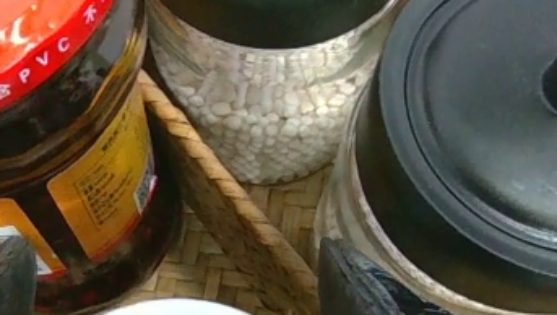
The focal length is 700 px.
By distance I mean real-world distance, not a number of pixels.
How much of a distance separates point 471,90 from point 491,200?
0.73 inches

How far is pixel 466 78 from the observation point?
12.1cm

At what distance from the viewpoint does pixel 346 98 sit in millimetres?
189

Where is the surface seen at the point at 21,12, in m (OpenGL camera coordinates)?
(-0.035, 0.020, -0.091)

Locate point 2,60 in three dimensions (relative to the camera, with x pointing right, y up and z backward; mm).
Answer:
(-37, 13, -89)

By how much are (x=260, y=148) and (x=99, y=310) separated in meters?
0.068

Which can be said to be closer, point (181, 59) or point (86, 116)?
point (86, 116)

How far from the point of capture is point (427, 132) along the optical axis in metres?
0.119

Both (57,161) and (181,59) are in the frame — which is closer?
(57,161)

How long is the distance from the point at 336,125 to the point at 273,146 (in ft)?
0.061

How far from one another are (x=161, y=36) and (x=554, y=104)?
3.42 inches

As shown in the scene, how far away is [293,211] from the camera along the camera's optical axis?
0.227m

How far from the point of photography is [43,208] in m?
0.127

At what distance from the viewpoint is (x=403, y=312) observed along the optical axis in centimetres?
10.6

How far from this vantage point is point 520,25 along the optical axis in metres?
0.125

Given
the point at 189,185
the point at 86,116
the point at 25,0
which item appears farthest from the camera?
the point at 189,185

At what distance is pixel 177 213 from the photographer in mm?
210

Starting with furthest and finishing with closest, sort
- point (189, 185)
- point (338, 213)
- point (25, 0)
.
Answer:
point (189, 185)
point (338, 213)
point (25, 0)

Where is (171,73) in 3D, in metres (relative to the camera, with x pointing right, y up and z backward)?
(-0.028, 0.021, -0.177)

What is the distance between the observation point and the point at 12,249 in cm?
12.8

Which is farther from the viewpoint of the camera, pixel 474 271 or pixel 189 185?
pixel 189 185

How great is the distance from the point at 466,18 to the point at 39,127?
0.074 metres
